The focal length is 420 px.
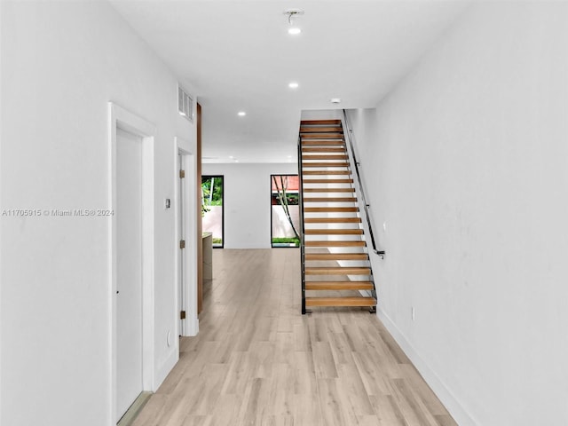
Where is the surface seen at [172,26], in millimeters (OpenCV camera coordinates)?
(-716, -1202, 2693)

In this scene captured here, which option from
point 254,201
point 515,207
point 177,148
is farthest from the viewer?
point 254,201

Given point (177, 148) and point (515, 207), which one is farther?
point (177, 148)

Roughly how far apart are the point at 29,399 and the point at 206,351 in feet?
8.33

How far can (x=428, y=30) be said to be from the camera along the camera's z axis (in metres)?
2.84

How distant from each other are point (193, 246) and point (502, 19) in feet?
11.1

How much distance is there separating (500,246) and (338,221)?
4.33 meters

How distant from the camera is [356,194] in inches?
278

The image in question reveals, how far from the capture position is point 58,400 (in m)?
1.84

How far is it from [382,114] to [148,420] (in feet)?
12.8

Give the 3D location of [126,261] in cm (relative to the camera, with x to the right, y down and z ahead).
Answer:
(-107, 33, 284)

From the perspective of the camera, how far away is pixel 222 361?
12.5 feet

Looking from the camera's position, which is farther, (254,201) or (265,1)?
(254,201)

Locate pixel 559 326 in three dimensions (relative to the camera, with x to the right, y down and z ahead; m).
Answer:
(1.11, 0.46, 1.69)

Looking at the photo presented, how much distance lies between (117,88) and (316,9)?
4.17 ft

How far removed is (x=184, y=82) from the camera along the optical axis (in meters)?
3.95

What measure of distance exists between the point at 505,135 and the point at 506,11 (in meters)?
0.61

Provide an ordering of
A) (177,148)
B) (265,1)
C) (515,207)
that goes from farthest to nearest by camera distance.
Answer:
(177,148) → (265,1) → (515,207)

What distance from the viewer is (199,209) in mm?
4891

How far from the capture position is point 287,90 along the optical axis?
14.4ft

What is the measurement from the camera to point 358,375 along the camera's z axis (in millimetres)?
3492

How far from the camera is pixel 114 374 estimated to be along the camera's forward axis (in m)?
2.40

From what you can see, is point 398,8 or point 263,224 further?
point 263,224
